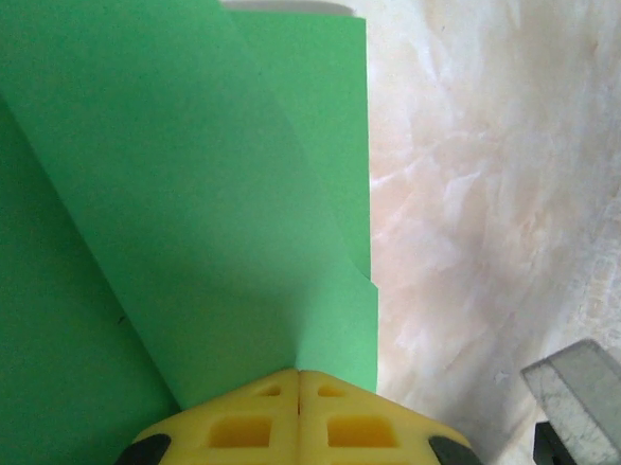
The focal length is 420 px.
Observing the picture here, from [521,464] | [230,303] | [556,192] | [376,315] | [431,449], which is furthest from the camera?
[521,464]

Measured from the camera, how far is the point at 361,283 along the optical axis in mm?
103

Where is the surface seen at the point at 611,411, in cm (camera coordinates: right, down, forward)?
(7.5, 4.4, 10.4)

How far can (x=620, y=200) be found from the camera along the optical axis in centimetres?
28.4

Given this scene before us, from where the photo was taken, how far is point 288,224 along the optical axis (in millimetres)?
91

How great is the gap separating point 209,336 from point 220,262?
0.016 metres

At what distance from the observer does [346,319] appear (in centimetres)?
10.4

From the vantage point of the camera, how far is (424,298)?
0.128 meters

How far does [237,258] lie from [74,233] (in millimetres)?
31

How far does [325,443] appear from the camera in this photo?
0.205 feet

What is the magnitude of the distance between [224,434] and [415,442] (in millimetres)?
32

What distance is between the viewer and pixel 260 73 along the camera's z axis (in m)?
0.077

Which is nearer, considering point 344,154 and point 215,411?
point 215,411

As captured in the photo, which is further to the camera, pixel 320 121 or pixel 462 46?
pixel 462 46

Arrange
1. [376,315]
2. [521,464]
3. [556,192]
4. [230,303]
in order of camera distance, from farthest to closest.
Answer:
[521,464], [556,192], [376,315], [230,303]

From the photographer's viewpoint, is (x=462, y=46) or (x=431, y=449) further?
(x=462, y=46)

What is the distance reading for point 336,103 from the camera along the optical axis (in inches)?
3.43

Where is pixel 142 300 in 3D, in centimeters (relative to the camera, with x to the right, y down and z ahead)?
(-3.0, 1.2, 7.4)

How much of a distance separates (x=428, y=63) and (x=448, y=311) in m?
0.079

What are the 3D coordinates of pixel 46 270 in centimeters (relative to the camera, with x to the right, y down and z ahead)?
(-4.1, 0.6, 6.3)

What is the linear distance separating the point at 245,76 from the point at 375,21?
3.6 cm

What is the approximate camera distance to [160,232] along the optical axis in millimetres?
74

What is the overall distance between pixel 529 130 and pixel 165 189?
0.467ft
